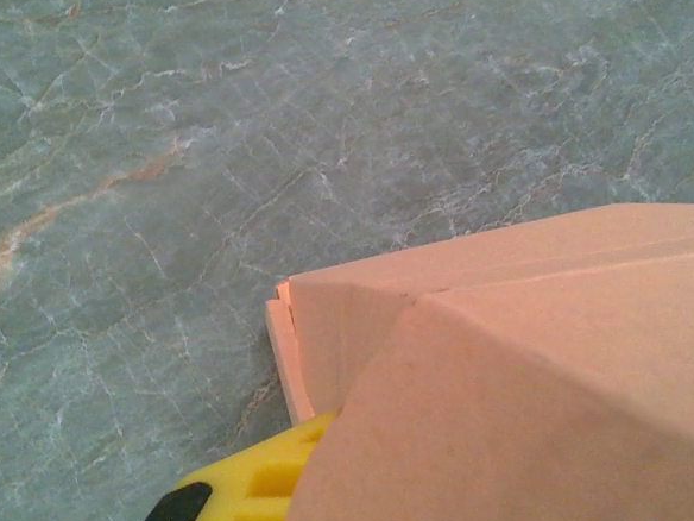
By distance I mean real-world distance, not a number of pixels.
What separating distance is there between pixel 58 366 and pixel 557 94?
0.902ft

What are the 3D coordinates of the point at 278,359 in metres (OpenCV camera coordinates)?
(-0.025, 0.037, 0.174)

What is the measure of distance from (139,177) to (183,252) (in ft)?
0.124

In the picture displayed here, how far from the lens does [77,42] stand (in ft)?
0.674

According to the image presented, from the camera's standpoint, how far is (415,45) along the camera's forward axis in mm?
249

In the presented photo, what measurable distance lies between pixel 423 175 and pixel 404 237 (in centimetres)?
3.5

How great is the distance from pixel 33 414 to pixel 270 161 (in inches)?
5.12

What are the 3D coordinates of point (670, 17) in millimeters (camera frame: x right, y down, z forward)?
(219, -164, 310)

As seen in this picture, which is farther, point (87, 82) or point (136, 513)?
point (87, 82)

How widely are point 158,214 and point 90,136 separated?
45 millimetres

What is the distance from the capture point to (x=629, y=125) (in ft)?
0.874

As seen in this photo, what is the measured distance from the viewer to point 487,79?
9.97 inches

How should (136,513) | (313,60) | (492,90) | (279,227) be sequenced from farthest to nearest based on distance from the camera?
(492,90) > (313,60) > (279,227) > (136,513)

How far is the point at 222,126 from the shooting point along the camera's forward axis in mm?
208

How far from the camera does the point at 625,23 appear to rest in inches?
11.69

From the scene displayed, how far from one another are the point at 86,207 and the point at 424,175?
0.147 m

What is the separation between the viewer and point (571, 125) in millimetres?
256

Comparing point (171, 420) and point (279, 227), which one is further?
point (279, 227)

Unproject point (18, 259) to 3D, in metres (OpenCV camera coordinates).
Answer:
(-0.122, 0.000, 0.172)

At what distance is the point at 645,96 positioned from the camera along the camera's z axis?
27.8 cm

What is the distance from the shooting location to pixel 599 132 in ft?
0.851

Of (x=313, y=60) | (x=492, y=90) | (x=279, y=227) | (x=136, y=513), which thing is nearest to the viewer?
(x=136, y=513)

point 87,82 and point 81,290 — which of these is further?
point 87,82
